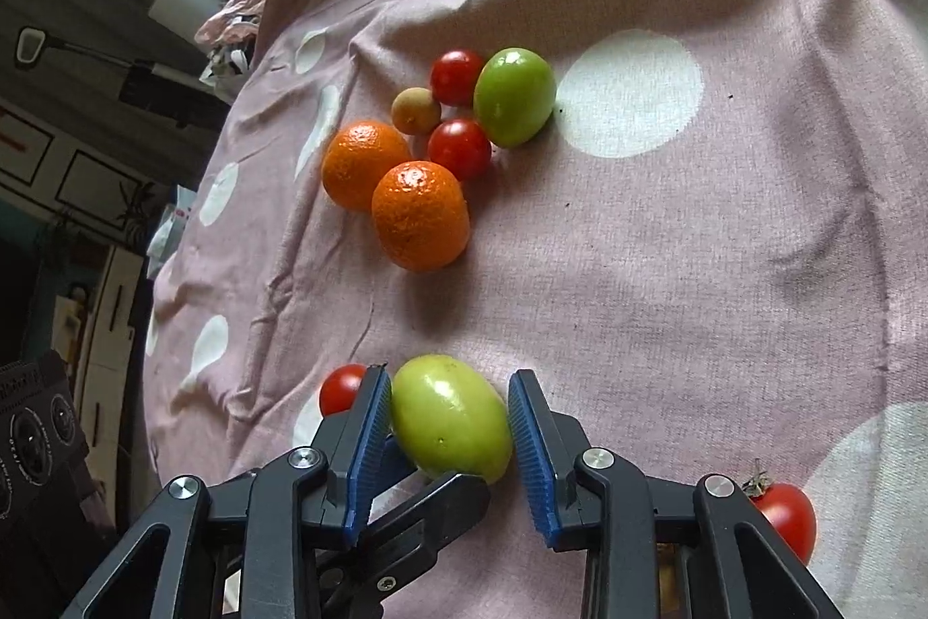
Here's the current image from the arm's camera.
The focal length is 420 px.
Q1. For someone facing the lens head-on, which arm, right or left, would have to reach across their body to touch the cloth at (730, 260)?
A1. Right

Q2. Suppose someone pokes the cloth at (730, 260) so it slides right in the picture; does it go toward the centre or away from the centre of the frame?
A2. Away from the centre

